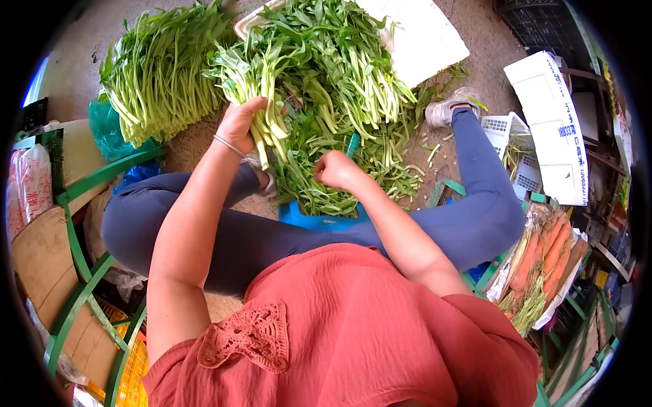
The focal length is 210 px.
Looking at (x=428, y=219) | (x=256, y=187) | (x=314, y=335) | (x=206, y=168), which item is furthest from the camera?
(x=256, y=187)

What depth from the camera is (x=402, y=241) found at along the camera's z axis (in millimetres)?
321

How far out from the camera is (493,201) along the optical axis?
0.310m

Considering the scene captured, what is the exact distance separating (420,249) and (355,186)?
149 millimetres

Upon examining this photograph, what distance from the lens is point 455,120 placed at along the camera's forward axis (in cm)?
47.0

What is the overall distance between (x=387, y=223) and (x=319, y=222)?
21.8 cm

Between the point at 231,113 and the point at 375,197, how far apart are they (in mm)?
261

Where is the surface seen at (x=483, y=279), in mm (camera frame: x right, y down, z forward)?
(380, 162, 383)

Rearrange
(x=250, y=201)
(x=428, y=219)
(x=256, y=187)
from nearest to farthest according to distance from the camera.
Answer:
1. (x=428, y=219)
2. (x=256, y=187)
3. (x=250, y=201)

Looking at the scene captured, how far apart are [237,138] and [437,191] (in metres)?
0.649

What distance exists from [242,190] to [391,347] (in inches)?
16.69

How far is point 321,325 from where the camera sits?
0.624ft

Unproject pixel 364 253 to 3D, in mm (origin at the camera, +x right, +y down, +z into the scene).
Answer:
(53, 58, 291)

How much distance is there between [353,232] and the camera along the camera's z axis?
41.5 centimetres

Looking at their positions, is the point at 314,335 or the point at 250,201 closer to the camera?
the point at 314,335

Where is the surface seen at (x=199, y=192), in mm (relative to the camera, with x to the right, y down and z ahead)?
(-159, -26, 224)

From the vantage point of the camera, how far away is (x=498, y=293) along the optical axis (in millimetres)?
355

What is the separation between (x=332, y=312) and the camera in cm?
20.8

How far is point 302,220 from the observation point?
0.508m

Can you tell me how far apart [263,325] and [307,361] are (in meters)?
0.053

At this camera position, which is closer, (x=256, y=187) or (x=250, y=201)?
(x=256, y=187)

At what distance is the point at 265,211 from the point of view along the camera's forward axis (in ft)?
2.095

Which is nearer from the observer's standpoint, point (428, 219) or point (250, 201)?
point (428, 219)
